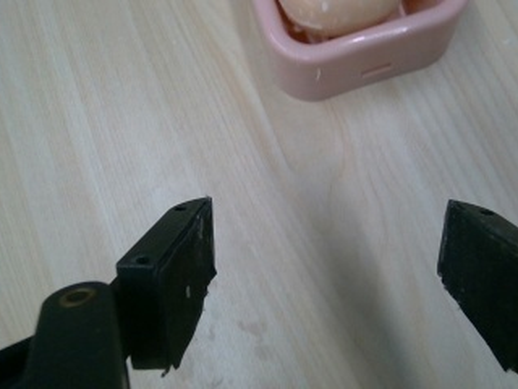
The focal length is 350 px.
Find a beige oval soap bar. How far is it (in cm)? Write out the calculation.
Pixel: (329, 18)
Edge pixels: (290, 18), (384, 18)
Span in pixels = 384 - 290 = 94 px
Physical span ≈ 3.6 cm
Depth = focal length × physical span / span in pixels = 350 × 3.6 / 94 = 13.4 cm
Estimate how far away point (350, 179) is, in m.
0.159
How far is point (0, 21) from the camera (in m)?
0.189
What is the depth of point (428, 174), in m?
0.156
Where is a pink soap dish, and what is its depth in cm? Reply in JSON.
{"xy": [324, 68], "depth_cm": 14.0}
